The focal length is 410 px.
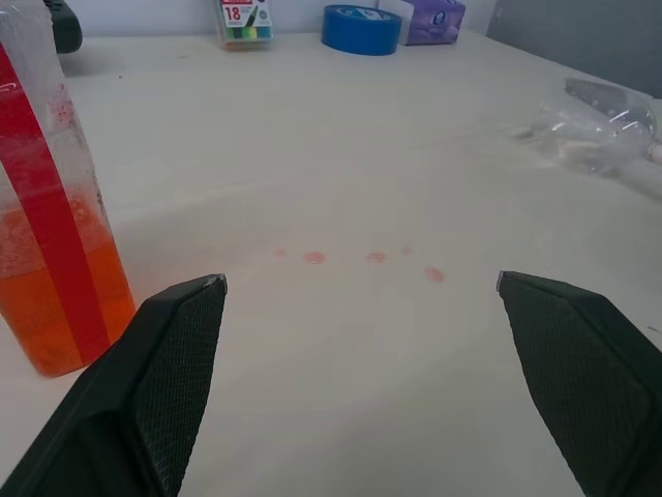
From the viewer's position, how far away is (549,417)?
8.0 centimetres

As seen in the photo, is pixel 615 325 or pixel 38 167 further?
pixel 38 167

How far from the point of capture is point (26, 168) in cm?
12.5

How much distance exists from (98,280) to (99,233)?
0.020 m

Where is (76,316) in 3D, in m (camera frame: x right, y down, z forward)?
(-0.101, 0.027, 0.159)

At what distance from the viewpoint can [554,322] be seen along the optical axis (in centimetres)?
7.9

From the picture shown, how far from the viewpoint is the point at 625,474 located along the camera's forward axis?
61mm

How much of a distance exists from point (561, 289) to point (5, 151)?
0.154 metres

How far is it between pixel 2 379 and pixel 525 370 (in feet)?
0.638

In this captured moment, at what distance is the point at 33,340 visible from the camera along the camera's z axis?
155 millimetres

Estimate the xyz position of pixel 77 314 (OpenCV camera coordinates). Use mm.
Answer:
(-100, 26, 159)

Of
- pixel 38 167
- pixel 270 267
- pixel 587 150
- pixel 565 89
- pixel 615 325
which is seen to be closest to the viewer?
pixel 615 325

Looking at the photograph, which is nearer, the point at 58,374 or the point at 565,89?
the point at 58,374

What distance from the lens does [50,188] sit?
5.19 inches

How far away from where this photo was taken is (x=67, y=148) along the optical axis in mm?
131

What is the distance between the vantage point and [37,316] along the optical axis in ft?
0.493

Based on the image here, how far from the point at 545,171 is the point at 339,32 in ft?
1.280

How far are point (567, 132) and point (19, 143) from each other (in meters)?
0.481

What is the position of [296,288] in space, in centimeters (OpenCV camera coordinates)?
(-2.0, 2.1, 22.2)

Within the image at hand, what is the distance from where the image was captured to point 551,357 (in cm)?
8.0

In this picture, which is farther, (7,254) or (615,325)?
(7,254)

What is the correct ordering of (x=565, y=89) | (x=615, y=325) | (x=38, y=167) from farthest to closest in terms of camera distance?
(x=565, y=89) > (x=38, y=167) > (x=615, y=325)

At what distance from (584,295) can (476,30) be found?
0.986 metres
